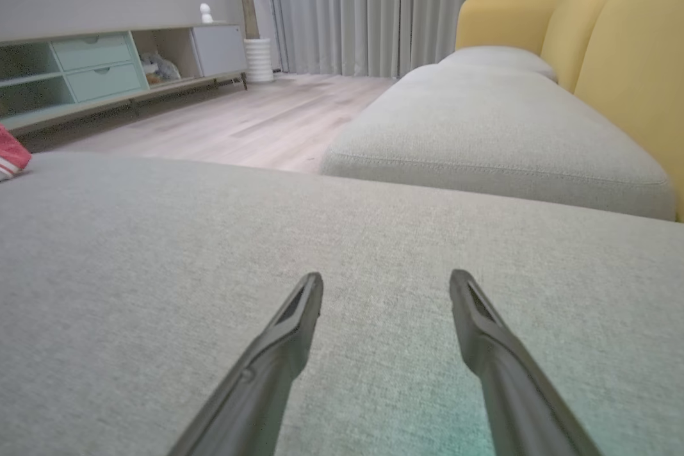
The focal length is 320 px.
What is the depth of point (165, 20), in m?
2.29
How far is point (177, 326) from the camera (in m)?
0.15
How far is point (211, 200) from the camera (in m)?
0.26
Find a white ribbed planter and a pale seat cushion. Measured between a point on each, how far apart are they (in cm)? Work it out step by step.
White ribbed planter: pixel (257, 45), depth: about 280.0 cm
Pale seat cushion: pixel (465, 130), depth: about 51.0 cm
Gap in the image plane: about 210.9 cm
Depth gap = 280.0 - 51.0 = 229.0 cm
Distance = sqrt(gap in the image plane^2 + depth gap^2) = sqrt(210.9^2 + 229.0^2) = 311.3 cm
